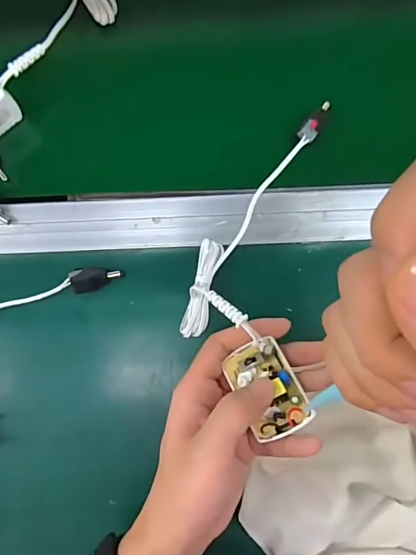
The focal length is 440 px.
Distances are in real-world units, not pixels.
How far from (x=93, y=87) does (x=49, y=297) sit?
24.2 centimetres

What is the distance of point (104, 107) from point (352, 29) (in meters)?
0.27

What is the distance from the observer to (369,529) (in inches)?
12.34

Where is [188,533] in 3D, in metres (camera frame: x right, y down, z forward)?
(-0.012, 0.146, 0.235)

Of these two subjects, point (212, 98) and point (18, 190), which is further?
point (212, 98)

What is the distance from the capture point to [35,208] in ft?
1.20

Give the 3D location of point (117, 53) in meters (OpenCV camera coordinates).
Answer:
(-0.095, -0.225, 0.480)

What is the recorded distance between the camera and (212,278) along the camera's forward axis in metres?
0.34

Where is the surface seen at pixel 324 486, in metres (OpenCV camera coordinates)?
(0.078, 0.144, 0.292)

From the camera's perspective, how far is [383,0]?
1.590ft

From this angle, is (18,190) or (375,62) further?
(375,62)

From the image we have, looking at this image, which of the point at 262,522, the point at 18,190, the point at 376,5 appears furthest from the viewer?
the point at 376,5

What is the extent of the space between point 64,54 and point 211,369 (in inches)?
13.52

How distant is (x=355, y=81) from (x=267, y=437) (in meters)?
0.41

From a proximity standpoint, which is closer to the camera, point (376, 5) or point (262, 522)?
point (262, 522)

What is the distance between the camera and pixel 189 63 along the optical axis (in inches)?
20.12

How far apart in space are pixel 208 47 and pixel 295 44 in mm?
94

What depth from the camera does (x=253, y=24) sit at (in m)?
0.52

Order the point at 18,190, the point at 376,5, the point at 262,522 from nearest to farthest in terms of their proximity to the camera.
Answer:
the point at 262,522, the point at 18,190, the point at 376,5

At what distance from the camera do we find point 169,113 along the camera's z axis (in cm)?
51.9

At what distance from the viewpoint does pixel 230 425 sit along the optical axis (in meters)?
0.23

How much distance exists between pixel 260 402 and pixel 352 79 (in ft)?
1.33

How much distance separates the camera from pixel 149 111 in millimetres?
510
